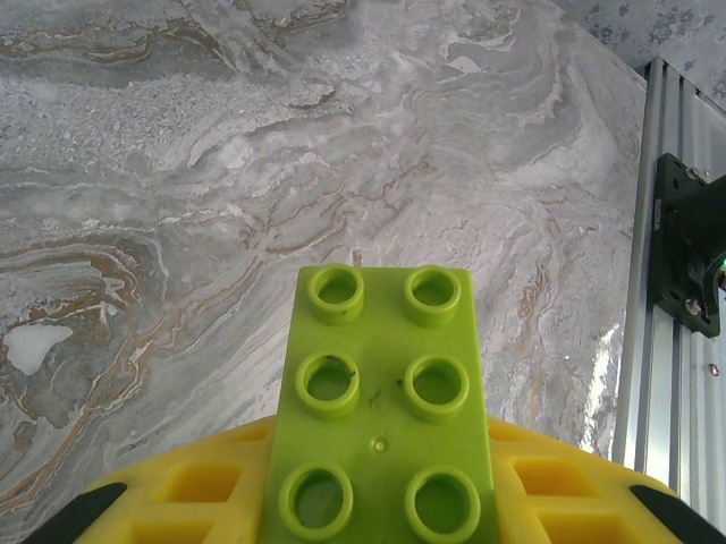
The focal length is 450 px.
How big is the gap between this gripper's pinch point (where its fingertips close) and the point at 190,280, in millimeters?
146

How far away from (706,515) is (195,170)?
0.38 meters

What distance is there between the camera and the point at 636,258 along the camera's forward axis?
370 millimetres

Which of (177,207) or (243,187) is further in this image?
(243,187)

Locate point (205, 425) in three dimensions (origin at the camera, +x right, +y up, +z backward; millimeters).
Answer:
(-68, -64, -186)

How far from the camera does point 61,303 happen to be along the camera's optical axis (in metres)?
0.18

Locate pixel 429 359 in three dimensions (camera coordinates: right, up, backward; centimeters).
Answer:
(0.9, -1.3, -6.7)

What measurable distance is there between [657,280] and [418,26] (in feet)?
0.95

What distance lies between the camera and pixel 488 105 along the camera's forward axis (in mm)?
369

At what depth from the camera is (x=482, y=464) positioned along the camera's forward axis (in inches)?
2.43

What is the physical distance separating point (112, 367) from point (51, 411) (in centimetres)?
2.5

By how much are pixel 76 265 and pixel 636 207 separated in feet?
1.42

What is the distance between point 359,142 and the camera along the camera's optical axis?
0.29 m

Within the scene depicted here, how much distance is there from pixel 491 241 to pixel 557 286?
59 millimetres

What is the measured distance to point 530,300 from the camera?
29.6cm

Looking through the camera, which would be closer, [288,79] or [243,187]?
[243,187]

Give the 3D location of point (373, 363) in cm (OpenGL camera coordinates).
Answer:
(0.1, -1.4, -7.0)

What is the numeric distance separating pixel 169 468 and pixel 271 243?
0.17m

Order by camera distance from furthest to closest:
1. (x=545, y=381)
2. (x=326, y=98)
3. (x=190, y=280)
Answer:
(x=326, y=98)
(x=545, y=381)
(x=190, y=280)

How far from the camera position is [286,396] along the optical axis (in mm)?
67

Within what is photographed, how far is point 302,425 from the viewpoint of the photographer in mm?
64

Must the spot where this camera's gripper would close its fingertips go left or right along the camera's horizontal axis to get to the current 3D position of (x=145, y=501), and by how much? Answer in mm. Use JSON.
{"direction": "left", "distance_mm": 31}

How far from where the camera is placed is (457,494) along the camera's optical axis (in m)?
0.06

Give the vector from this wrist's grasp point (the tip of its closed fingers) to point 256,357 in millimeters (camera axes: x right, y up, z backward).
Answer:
(-53, -4, -113)

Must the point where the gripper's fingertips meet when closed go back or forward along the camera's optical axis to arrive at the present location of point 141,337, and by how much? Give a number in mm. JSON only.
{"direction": "forward", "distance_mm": 96}

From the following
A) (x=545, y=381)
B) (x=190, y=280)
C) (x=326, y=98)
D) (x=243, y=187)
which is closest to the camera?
(x=190, y=280)

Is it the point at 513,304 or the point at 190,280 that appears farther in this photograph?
the point at 513,304
